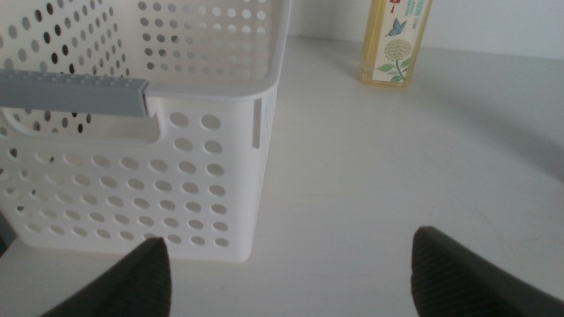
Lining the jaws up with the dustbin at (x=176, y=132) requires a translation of 55 mm left and 14 mm up.
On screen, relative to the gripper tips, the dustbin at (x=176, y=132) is higher.
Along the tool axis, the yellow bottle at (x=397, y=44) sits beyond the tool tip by 366 mm.
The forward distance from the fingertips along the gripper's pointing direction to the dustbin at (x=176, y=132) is 86 mm.
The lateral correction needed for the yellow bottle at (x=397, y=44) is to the right.
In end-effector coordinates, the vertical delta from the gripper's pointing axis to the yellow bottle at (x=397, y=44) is 31 mm up.
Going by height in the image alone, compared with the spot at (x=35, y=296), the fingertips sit higher.
